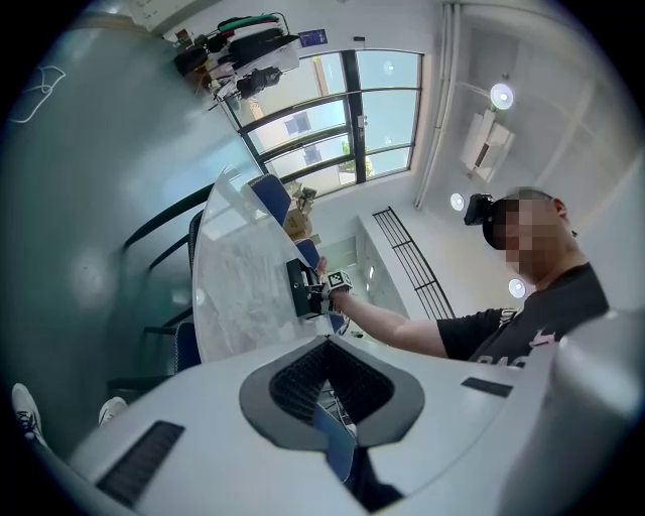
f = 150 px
<question>Tell me if the spot at <371, 240> is farther away than the spot at <287, 180>. Return a boolean.</question>
<answer>true</answer>
<question>How far into the scene is the spot at <265, 273>, counting from the camera? Answer in a sentence.</question>
<answer>That's 0.42 metres.</answer>
<question>Estimate how far from the lens the spot at <379, 284> is. Answer in a sentence.</question>
<answer>I'd estimate 5.30 metres.</answer>
<question>What's the depth of the spot at <292, 206> in this frame? Tell me briefly.</question>
<answer>Approximately 3.29 metres.</answer>
<question>Are the camera and the spot at <428, 172> more than 6 metres apart? Return a boolean.</question>
<answer>false</answer>
